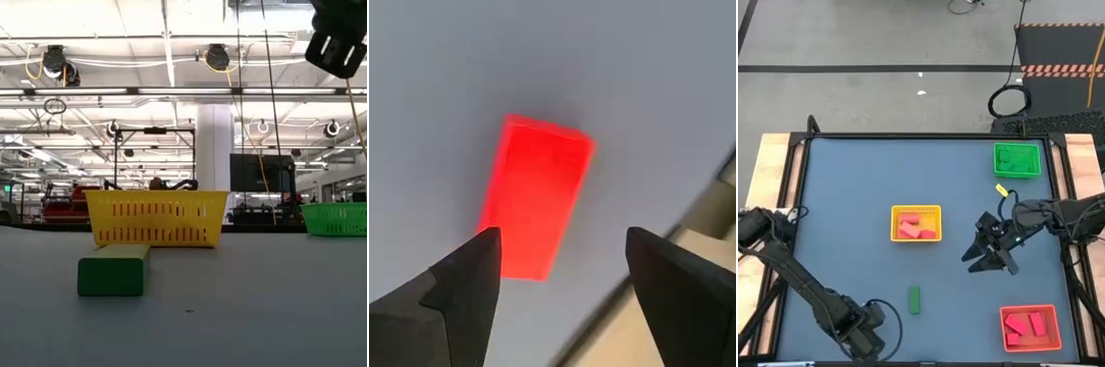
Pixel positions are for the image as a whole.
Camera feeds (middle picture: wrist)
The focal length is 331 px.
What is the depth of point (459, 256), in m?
0.08
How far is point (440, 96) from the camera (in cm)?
11.0
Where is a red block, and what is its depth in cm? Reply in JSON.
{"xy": [536, 194], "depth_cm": 11.4}
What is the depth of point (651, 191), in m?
0.14
